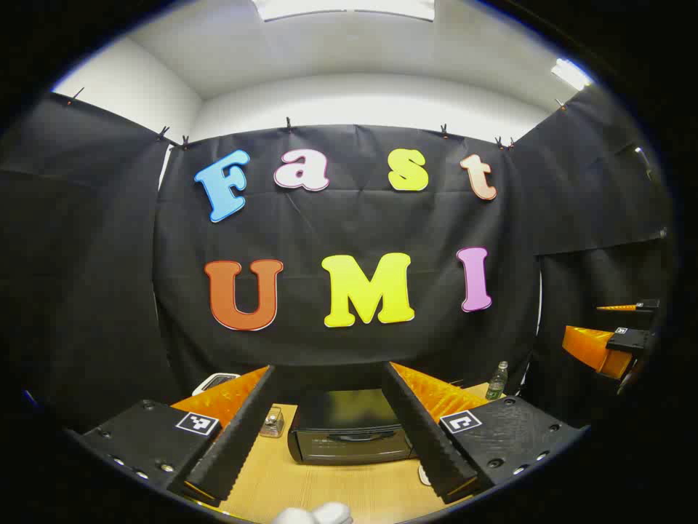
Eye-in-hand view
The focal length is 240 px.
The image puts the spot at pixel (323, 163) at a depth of 82 cm.
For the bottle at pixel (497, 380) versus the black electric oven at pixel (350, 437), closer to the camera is the black electric oven.
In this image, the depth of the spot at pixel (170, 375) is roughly 60 cm.
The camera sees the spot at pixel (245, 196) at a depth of 78 cm.
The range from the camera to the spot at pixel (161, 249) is 68 cm.
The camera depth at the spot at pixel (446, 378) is 76 cm.
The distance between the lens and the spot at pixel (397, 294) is 80 cm.
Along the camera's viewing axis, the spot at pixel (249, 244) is 77 cm out.
